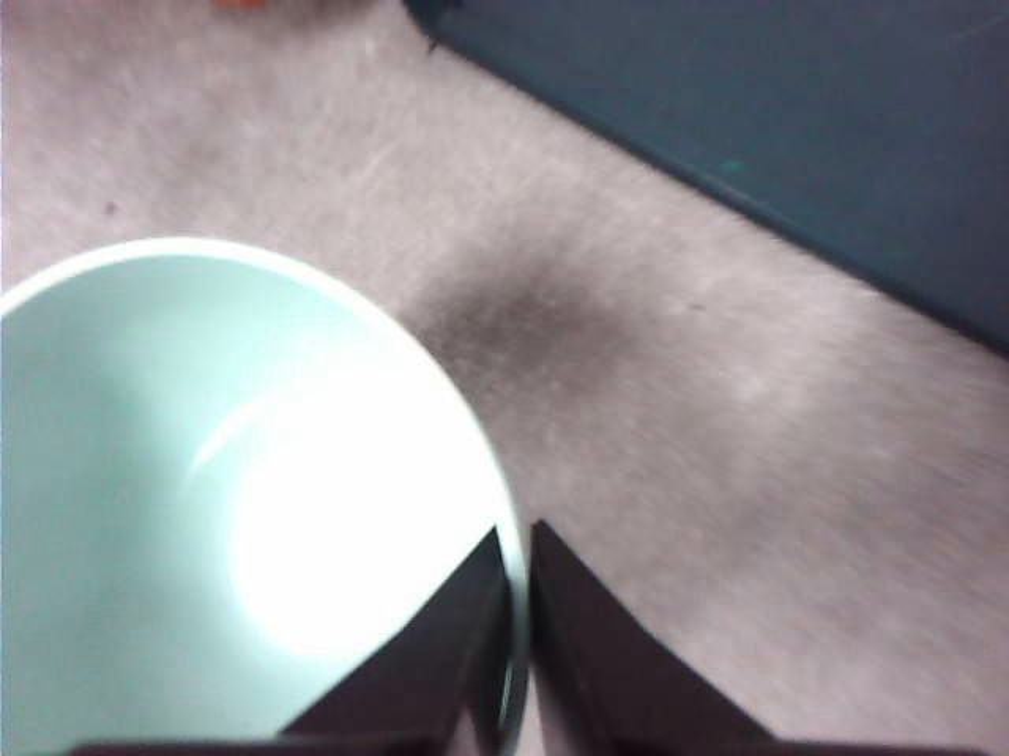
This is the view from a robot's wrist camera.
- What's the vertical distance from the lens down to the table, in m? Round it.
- The camera is at 0.19 m.
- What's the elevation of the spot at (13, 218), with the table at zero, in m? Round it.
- Its height is 0.00 m.
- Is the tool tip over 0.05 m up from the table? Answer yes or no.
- yes
